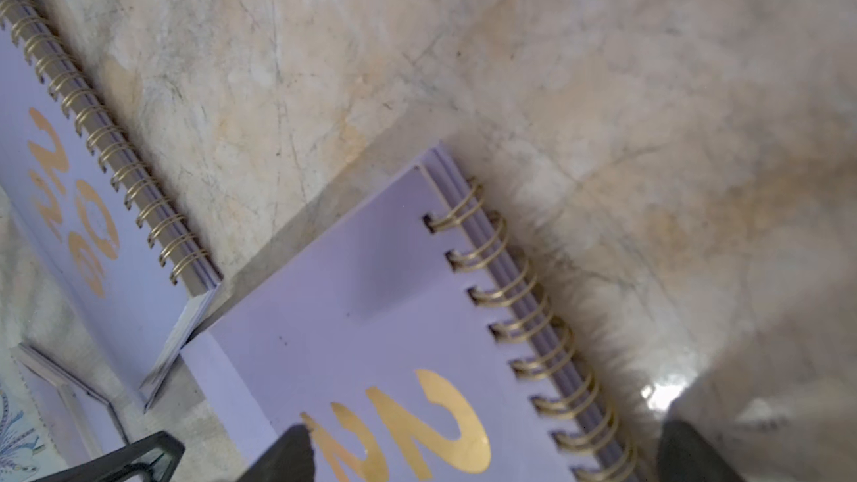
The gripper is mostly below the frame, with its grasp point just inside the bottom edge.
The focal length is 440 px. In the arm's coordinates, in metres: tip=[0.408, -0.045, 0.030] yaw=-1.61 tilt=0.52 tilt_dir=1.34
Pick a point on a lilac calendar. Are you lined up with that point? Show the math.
Lilac calendar: at (417, 361)
Spot straight below the gripper: (505, 433)
Offset right in the image: about -0.024 m
Offset up in the image: about 0.009 m
Image right, in the arm's axes = (cos(yaw), sin(yaw)) = (cos(-1.61), sin(-1.61)) = (-0.039, -0.999)
Image up, in the arm's axes = (-sin(yaw), cos(yaw)) = (0.999, -0.039)
Move = offset right * image right + offset up * image up = -0.024 * (-0.039, -0.999) + 0.009 * (0.999, -0.039) = (0.010, 0.024) m
Goal = tip + move = (0.408, -0.045) + (0.010, 0.024) = (0.418, -0.021) m
Distance to move = sqrt(0.010^2 + 0.024^2) = 0.026 m
Lined up (within 0.02 m)? 0.026 >= 0.02, so no
